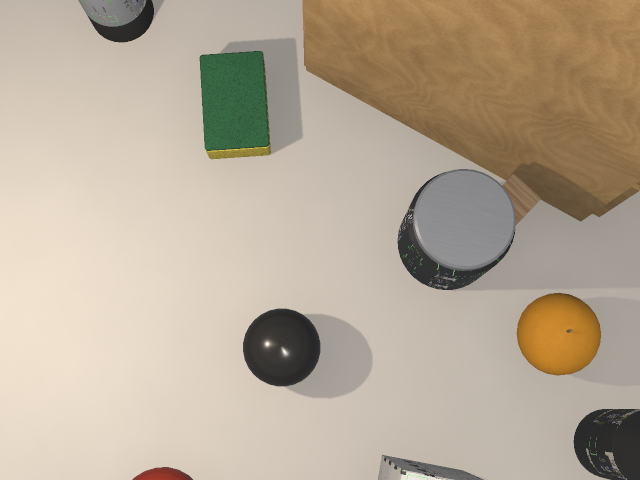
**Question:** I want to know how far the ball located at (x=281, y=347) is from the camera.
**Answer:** 82.4 cm

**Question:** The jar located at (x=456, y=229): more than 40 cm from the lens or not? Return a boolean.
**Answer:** true

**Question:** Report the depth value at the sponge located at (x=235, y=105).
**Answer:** 88.8 cm

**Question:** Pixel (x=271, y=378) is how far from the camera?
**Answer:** 83.5 cm

